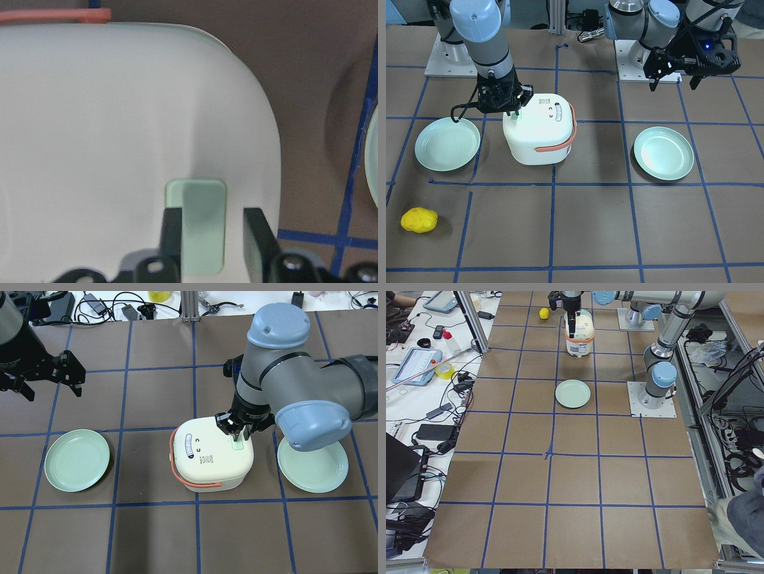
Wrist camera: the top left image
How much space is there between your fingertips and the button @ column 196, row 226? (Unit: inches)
0.3 in.
